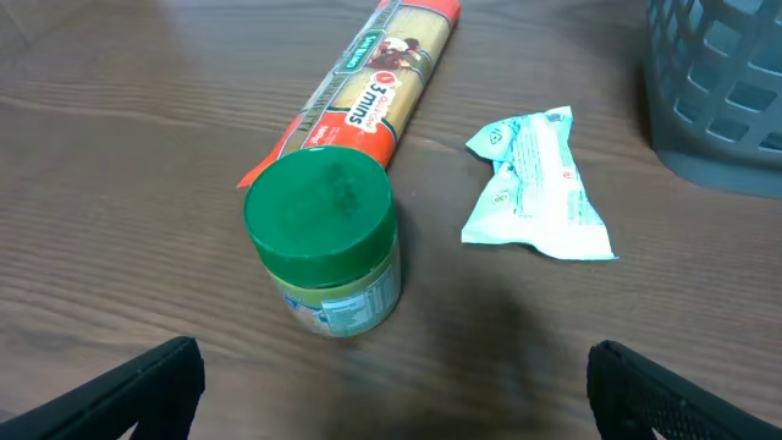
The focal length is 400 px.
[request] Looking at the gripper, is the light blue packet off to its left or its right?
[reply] right
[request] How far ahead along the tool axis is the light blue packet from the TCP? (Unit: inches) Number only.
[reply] 5.2
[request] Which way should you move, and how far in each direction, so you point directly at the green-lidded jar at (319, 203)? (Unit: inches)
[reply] left 1.2 and up 0.1
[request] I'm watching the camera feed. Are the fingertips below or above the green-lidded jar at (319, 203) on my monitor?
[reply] below
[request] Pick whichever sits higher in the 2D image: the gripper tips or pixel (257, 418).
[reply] the gripper tips
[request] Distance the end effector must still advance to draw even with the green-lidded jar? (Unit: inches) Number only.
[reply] 3.4
